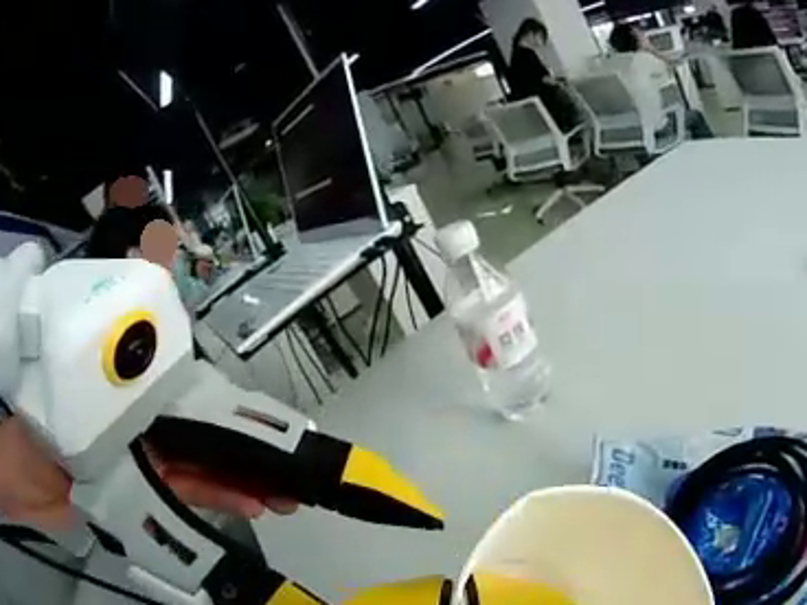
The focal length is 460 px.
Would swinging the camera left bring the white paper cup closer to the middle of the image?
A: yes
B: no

B

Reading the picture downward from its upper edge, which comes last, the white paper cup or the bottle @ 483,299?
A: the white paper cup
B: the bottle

A

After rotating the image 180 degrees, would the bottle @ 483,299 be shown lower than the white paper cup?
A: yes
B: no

A

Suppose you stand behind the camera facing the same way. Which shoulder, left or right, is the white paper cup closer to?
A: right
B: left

A

